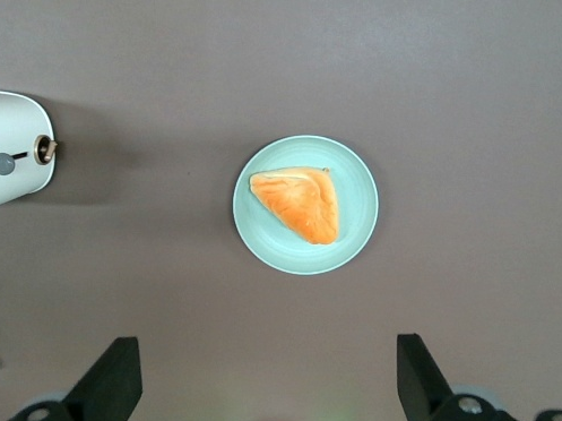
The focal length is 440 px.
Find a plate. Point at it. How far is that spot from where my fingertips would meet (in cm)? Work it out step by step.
Where the fingertips would meet: at (272, 331), depth ≈ 15.5 cm
Plate: at (266, 237), depth ≈ 61.9 cm
Forward = object depth - fingertip depth = 61.9 - 15.5 = 46.4 cm
Right of the fingertips ≈ -3.8 cm
Down from the fingertips ≈ 2.5 cm
Total distance = √(forward² + right² + down²) = √(46.4² + (-3.8)² + 2.5²) = 46.6 cm
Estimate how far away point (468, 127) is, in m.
0.599
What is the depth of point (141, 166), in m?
0.606
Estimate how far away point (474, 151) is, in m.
0.607
